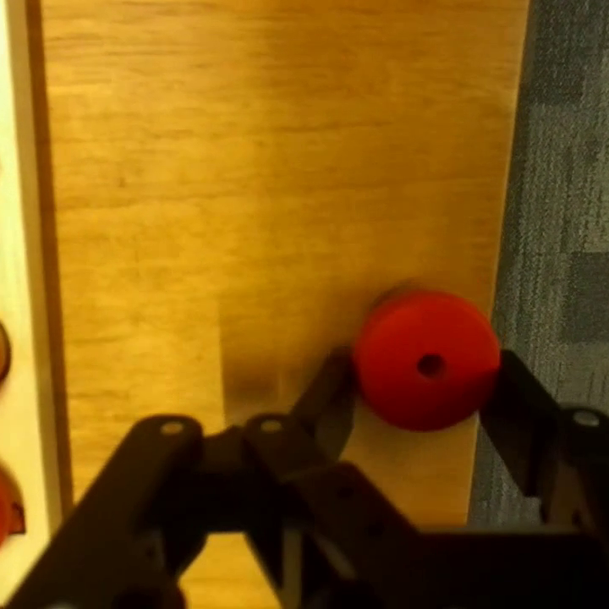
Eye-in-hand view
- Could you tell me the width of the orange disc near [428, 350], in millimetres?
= 35
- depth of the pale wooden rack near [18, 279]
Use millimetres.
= 145
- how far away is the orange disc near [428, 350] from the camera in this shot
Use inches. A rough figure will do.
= 6
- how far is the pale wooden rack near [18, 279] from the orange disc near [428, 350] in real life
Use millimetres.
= 98
